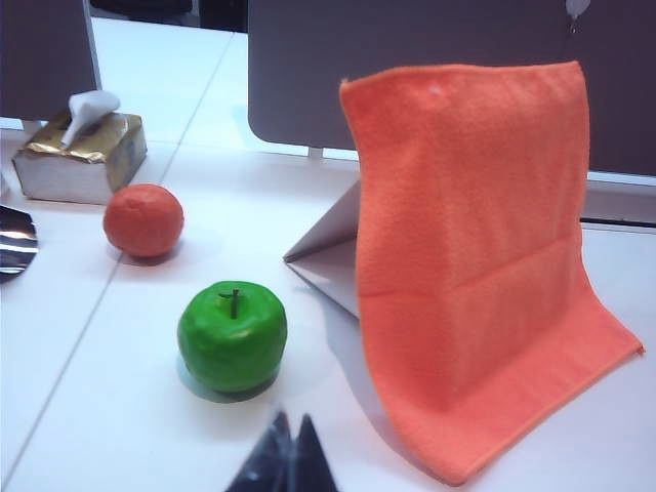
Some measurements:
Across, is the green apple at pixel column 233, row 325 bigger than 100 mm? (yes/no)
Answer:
No
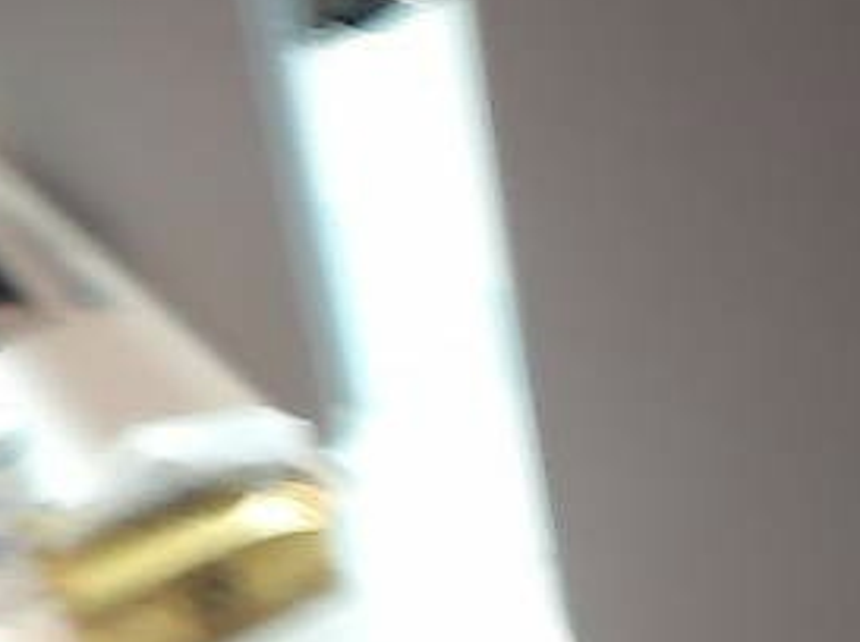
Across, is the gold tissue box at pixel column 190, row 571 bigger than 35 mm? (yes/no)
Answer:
Yes
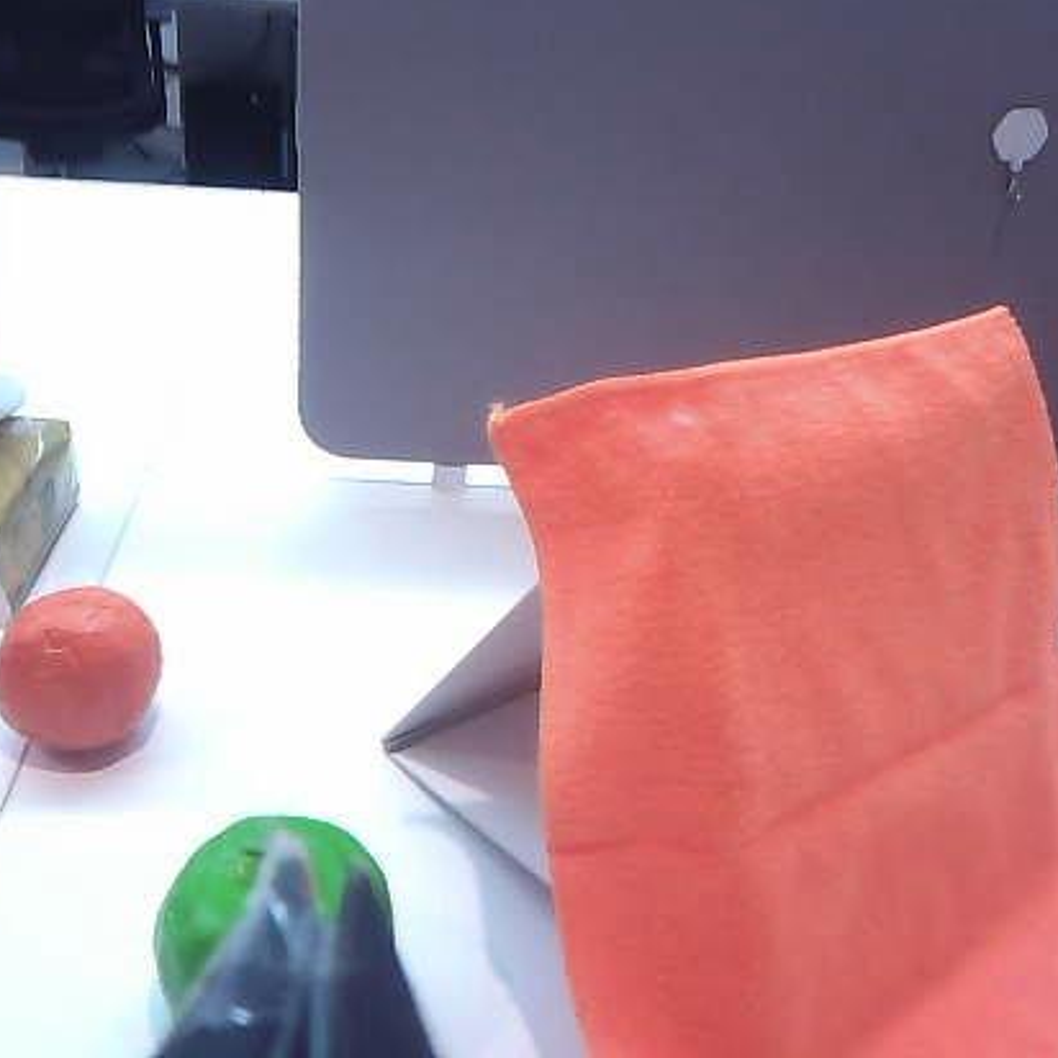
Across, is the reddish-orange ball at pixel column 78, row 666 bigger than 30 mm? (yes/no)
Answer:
Yes
